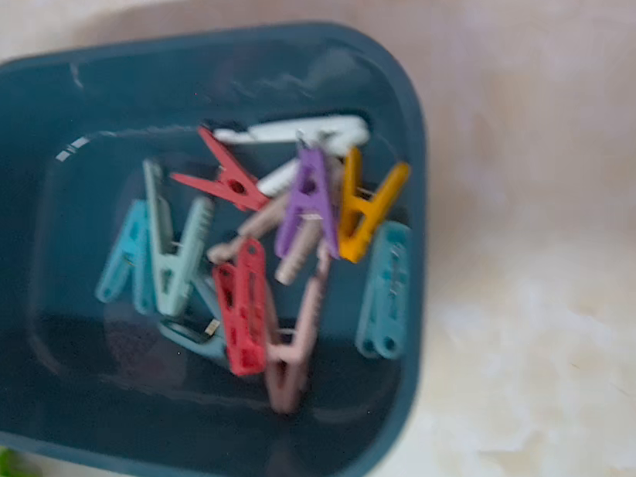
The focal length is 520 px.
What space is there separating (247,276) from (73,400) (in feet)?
0.381

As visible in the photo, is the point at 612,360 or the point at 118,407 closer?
the point at 612,360

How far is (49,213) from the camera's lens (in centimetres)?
30.9

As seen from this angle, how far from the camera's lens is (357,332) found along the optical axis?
24.2cm

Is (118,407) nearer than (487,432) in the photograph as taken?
No

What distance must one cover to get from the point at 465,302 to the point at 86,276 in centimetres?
21.1

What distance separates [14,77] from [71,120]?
0.039 meters

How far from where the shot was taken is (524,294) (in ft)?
0.737

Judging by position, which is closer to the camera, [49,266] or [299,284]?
[299,284]

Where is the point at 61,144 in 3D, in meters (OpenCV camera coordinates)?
(-0.150, -0.051, 0.303)

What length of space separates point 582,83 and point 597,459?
148mm

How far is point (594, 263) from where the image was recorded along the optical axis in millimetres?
218

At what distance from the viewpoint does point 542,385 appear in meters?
0.217

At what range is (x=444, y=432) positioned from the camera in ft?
0.746

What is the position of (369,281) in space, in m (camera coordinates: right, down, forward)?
(0.023, 0.018, 0.235)

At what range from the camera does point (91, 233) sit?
30.2 centimetres

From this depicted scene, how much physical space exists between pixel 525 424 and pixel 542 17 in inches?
6.66

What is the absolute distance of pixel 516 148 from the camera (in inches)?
9.21

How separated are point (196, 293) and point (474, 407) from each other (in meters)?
0.146

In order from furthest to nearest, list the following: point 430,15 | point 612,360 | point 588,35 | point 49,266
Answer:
point 49,266
point 430,15
point 588,35
point 612,360

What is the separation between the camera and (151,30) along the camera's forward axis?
312mm

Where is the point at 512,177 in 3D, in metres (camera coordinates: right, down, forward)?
(0.087, -0.026, 0.233)

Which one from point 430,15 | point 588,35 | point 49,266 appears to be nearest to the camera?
point 588,35
